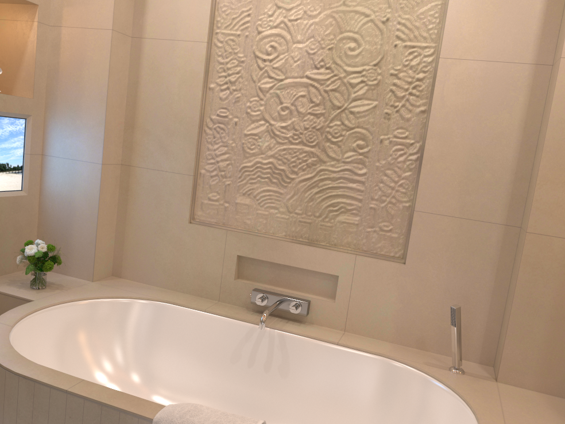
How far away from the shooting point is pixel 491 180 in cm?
208

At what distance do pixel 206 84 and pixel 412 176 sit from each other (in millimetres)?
1071

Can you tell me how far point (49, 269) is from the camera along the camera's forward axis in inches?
91.9

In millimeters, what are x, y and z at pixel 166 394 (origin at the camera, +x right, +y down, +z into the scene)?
(-525, 830, 2303)

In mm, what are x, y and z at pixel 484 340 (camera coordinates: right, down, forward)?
(848, 542, 2142)

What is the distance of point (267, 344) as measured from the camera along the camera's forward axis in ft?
7.43

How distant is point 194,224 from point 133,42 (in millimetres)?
963

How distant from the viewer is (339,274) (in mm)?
2319

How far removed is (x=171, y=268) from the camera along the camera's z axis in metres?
2.60

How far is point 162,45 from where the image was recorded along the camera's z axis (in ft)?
8.22

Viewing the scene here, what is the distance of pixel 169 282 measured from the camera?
2.61 metres

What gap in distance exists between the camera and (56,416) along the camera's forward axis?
1.55 meters

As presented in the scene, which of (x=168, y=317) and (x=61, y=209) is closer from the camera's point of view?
(x=168, y=317)

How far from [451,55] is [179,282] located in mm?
1649

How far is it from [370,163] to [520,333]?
909 mm

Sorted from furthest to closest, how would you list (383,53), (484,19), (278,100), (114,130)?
1. (114,130)
2. (278,100)
3. (383,53)
4. (484,19)

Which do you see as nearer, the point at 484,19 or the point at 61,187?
the point at 484,19

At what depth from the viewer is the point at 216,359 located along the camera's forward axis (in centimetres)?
230

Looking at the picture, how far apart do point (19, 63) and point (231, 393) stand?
1.89 meters

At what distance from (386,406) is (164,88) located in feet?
5.84

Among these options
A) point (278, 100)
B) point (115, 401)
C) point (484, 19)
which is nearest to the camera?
point (115, 401)

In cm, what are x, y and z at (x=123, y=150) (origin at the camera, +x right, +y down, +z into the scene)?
(-82, -32, 263)

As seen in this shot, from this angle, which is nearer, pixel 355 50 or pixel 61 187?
pixel 355 50
